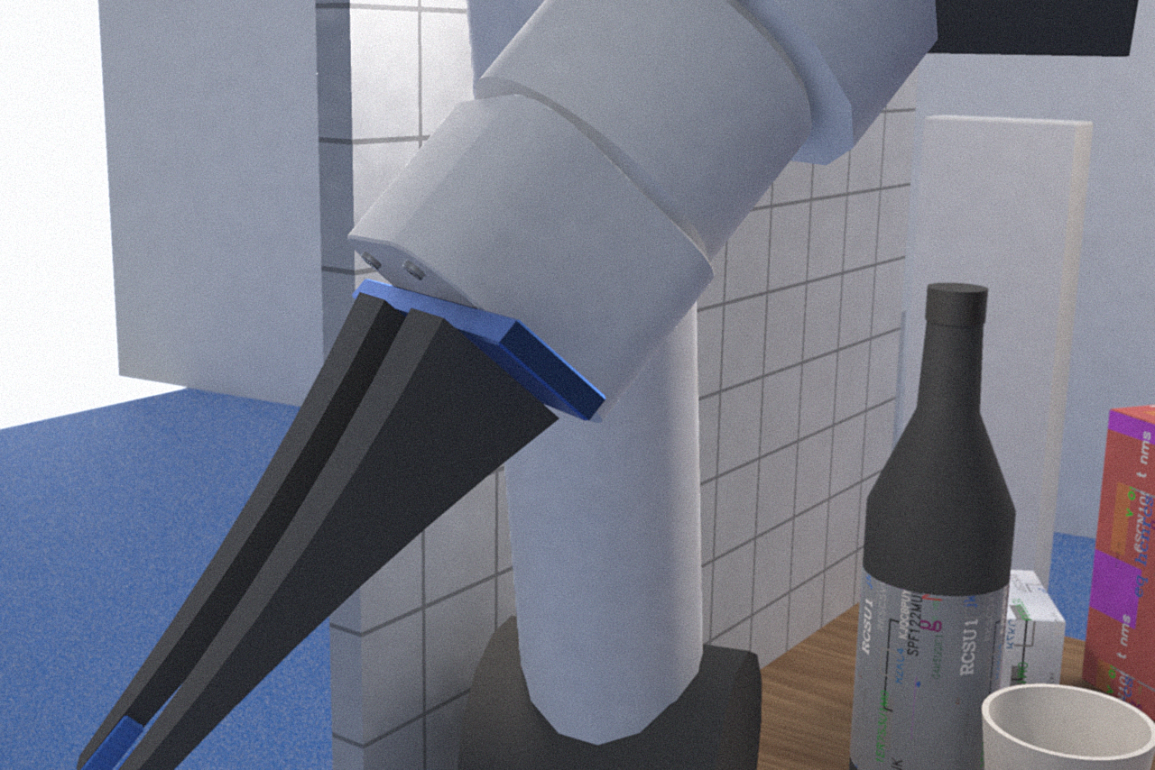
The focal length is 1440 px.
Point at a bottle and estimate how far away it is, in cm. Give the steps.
Position in the image: (935, 563)
Edges: (865, 523), (1013, 533)
Span in pixels = √((1013 − 865)² + (533 − 523)²) = 148 px
Physical span ≈ 7.3 cm
Depth = focal length × physical span / span in pixels = 1440 × 7.3 / 148 = 71.0 cm
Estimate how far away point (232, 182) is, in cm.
528.1
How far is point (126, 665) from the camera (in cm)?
309.1
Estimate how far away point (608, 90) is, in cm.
28.9
